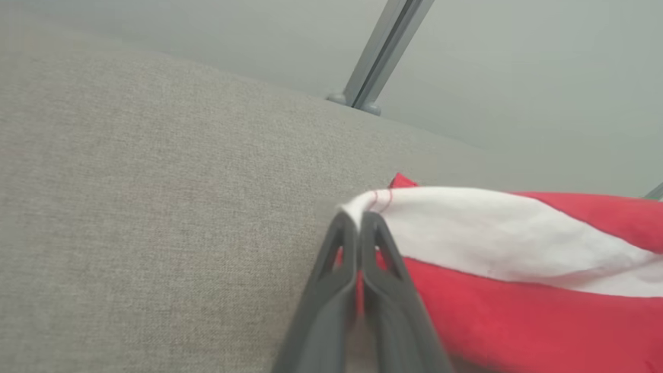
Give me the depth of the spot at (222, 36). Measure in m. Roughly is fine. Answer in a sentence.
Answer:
The spot at (222, 36) lies at roughly 0.55 metres from the camera.
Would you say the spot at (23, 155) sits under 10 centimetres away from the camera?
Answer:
No.
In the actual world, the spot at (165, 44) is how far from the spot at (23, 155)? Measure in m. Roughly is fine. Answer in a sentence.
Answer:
Taking depth into account, the spot at (165, 44) and the spot at (23, 155) are 0.42 metres apart.
